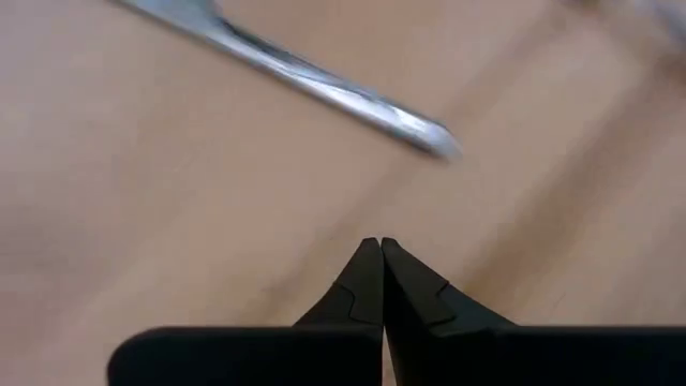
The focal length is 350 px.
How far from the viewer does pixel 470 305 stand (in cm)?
6.5

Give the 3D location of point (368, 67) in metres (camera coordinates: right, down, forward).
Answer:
(0.009, -0.052, 0.140)

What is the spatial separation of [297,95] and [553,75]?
10.4cm

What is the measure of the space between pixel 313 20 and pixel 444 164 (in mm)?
80

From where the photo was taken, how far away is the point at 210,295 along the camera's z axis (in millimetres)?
126

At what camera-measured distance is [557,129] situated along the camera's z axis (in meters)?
0.136

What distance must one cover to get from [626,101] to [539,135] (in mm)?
39

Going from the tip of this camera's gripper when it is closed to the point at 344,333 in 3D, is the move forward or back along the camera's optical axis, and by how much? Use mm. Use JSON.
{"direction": "back", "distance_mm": 75}

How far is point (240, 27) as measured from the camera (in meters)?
0.142

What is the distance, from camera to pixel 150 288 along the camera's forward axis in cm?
12.7

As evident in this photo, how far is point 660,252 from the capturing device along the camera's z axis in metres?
0.129

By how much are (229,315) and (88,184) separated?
75mm

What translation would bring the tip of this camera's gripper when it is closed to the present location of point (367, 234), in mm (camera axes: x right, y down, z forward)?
(-2, -5, 20)

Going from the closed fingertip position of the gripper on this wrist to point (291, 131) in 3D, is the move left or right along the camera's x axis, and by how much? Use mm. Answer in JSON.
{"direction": "left", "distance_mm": 32}

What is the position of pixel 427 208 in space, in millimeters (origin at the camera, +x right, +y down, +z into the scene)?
(31, 5, 131)

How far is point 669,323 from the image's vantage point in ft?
0.411

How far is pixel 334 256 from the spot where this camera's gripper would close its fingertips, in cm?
2.4

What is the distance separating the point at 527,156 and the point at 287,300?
0.107 metres

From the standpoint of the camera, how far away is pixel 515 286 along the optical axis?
0.416 feet

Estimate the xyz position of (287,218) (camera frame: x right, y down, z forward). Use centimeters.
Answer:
(-2.2, 0.8, 13.1)

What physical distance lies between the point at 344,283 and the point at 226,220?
2.87 inches

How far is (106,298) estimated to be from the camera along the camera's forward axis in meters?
0.126
